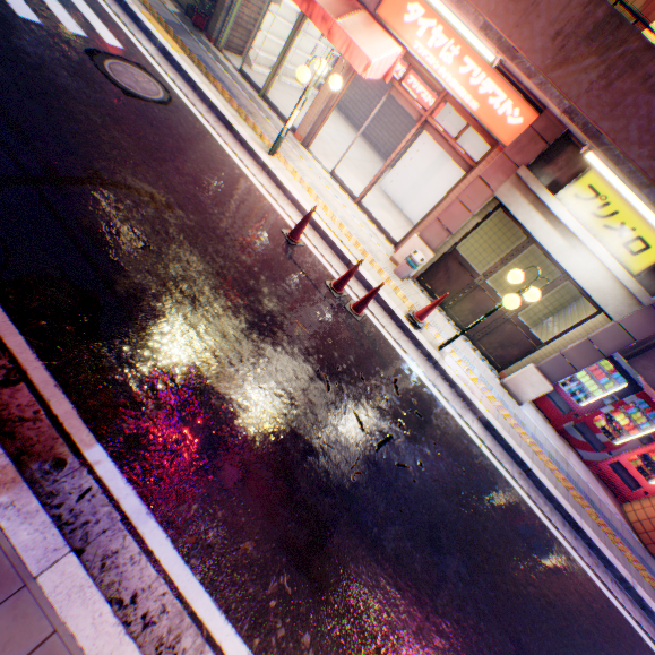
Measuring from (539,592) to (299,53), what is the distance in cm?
1525

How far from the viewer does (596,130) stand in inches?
223

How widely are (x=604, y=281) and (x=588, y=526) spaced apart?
4.85 meters

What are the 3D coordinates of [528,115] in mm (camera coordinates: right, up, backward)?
(3842, 4036, -6833)

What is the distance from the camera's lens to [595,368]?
26.6ft

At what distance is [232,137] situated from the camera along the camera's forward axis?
821 cm

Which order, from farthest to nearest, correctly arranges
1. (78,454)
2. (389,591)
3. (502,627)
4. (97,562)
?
(502,627)
(389,591)
(78,454)
(97,562)

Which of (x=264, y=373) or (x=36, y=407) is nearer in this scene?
(x=36, y=407)

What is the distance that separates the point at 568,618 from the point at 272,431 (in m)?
5.54

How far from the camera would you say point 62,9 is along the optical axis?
711 cm

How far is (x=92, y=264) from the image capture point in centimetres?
422

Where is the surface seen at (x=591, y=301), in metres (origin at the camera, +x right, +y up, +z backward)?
(5.39, 0.53, -7.32)

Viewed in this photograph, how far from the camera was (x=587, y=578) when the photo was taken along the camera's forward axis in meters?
6.43

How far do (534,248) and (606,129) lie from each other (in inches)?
186

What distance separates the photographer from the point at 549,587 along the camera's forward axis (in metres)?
5.67

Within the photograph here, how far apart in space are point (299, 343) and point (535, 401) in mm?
6667

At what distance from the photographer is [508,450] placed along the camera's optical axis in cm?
722

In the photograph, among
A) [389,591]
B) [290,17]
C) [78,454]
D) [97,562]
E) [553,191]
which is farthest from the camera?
[290,17]

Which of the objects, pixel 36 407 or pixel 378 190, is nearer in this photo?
pixel 36 407

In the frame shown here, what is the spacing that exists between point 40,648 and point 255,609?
1553 mm

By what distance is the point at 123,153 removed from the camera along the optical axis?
5697 millimetres

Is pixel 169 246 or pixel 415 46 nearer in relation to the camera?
pixel 169 246

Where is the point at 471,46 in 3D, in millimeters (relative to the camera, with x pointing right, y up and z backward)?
(2783, 5435, -6947)
